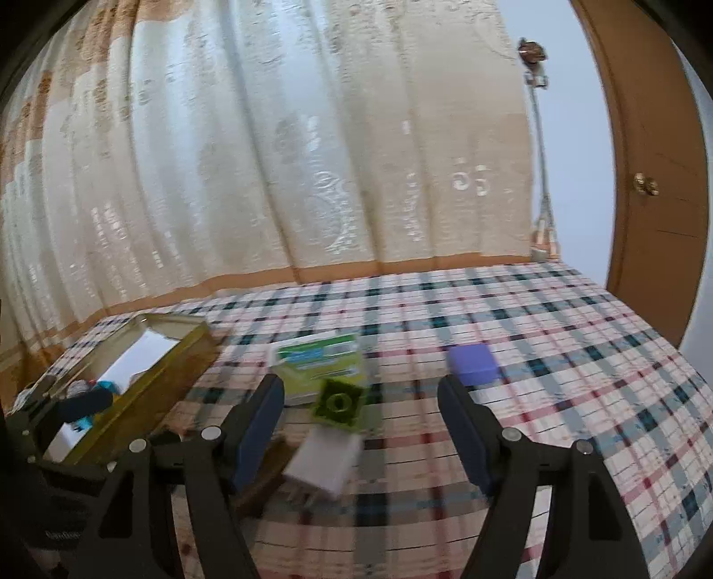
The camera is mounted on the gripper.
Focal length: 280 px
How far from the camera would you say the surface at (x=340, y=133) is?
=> Roughly 359 mm.
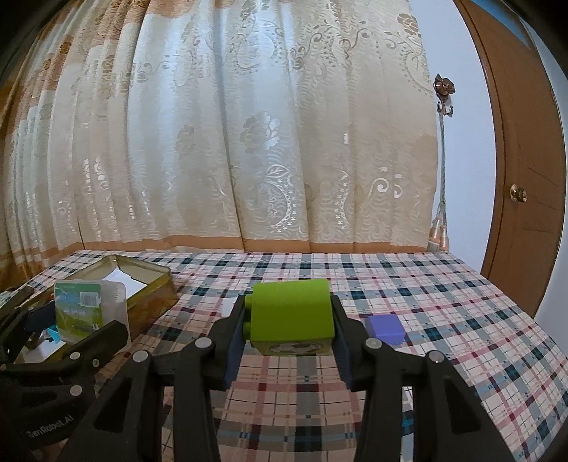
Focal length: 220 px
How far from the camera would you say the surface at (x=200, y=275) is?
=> Roughly 390 mm.
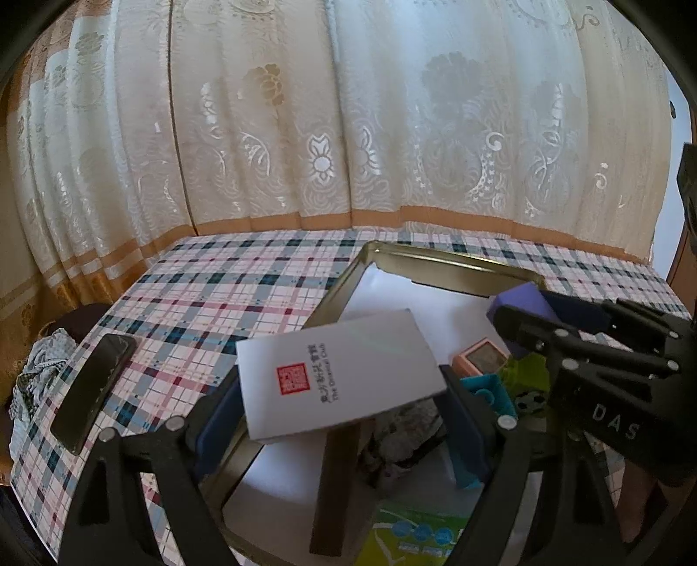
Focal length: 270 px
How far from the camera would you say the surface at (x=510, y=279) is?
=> Roughly 241 mm.
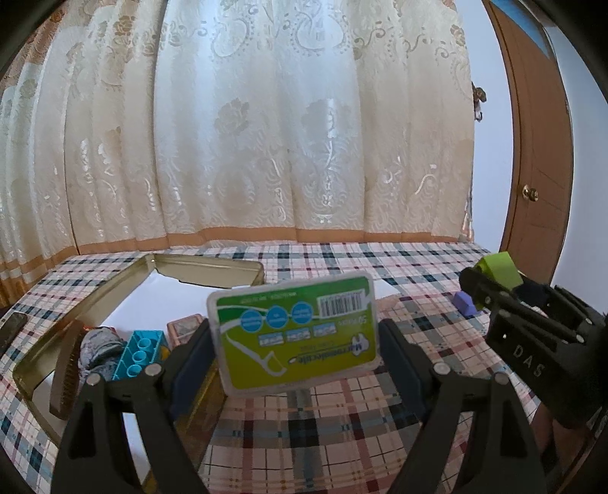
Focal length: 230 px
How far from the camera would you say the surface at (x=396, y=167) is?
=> Roughly 435 mm.
